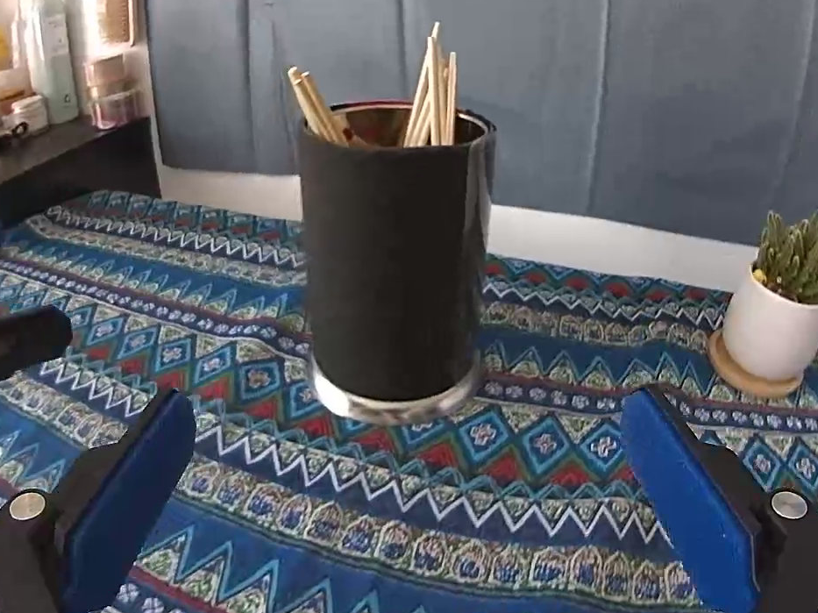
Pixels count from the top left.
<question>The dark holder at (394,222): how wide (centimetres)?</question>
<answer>I'd put it at 9.4 centimetres.</answer>
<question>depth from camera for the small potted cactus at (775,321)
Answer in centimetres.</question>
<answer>Around 28.9 centimetres.</answer>
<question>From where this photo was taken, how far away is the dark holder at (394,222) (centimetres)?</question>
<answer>25.6 centimetres, roughly.</answer>
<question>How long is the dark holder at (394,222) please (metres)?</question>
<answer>close to 0.194 metres</answer>
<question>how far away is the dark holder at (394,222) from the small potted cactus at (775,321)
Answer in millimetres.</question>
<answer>They're about 258 millimetres apart.</answer>
